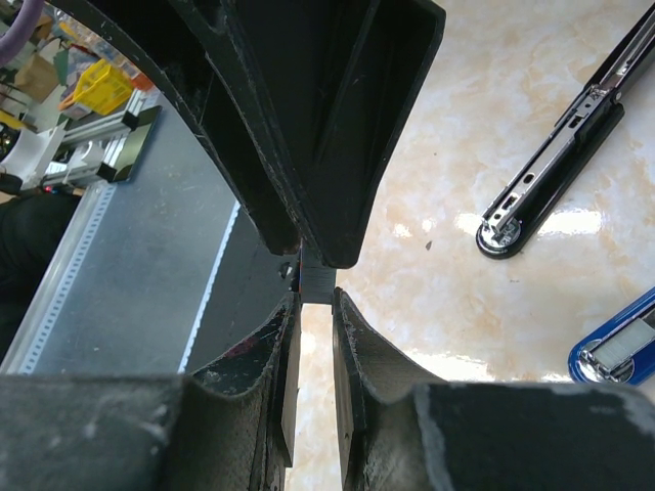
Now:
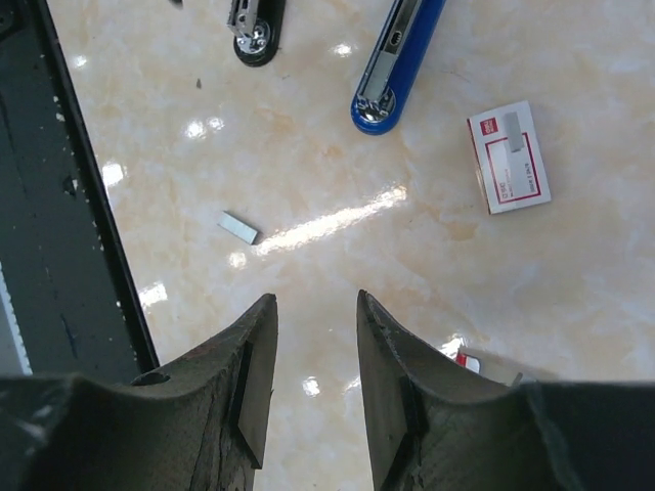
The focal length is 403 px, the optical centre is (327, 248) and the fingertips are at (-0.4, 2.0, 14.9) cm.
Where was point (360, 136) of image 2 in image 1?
[566, 380]
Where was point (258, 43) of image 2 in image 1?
[502, 238]
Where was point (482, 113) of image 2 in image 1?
out of view
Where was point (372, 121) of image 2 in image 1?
[591, 378]
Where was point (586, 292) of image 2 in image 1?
out of view
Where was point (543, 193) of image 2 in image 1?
out of view
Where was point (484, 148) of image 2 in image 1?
out of view
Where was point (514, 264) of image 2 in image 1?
out of view
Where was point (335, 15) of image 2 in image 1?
[598, 249]
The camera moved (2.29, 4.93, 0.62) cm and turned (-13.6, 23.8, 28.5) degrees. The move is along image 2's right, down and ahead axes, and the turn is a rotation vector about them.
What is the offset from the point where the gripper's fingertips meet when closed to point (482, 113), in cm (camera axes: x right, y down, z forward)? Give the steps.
Match in image 1: out of view, so can't triangulate
Estimated depth ≈ 27.0 cm
Right of the camera ≈ 10.5 cm
Down from the camera ≈ -9.2 cm
Offset = (right, down, depth) − fingertips = (10.5, -9.2, 27.0) − (-0.4, 2.0, 14.9) = (10.9, -11.2, 12.1) cm
Between the fingers? no
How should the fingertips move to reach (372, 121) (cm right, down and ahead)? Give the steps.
Match in image 1: (591, 378)
Lens distortion: small
Without the rotation = (591, 378) rotated by (13.6, -23.8, -28.5) degrees = (399, 189)
Disparity in y = 189 − 121 = 68 px
Pixels from centre = 189 − 248 = -59 px
Depth = (focal length × move down − pixels from centre × move ahead) / disparity = (403 × 4.93 − (-59) × 0.62) / 68 = (1986.79 − (-36.58)) / 68 = 2023.37 / 68 = 29.8 cm
Right of the camera = (x − centre x) × depth / focal length = (372 − 327) × 29.8 / 403 = 3.3 cm
Down from the camera = (y − centre y) × depth / focal length = (121 − 248) × 29.8 / 403 = -9.4 cm
Offset = (right, down, depth) − fingertips = (3.3, -9.4, 29.8) − (-0.4, 2.0, 14.9) = (3.7, -11.4, 14.9) cm
Between the fingers? no
